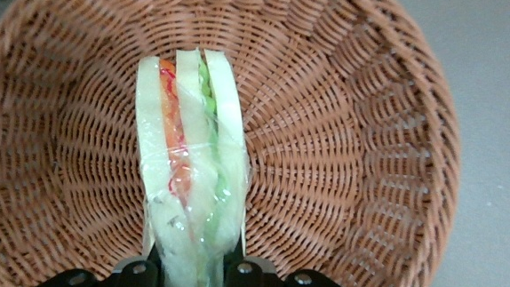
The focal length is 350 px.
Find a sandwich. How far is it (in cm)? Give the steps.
Pixel: (195, 173)
Edge pixels: (145, 198), (245, 192)
Size in pixels = √((245 - 145)² + (198 - 192)²) = 100 px
Actual size ≈ 4.3 cm
Distance from the camera = focal length · actual size / size in pixels = 350 · 4.3 / 100 = 15.1 cm
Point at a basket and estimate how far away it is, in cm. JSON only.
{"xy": [350, 118], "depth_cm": 23.0}
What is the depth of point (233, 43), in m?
0.23
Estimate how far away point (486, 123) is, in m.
0.24
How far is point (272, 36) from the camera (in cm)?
22.7
